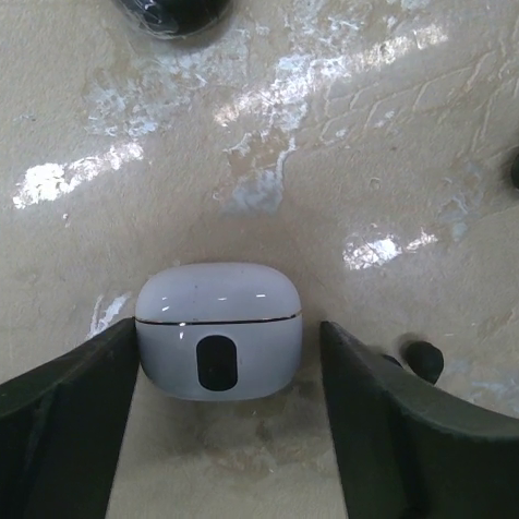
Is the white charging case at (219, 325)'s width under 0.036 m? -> No.
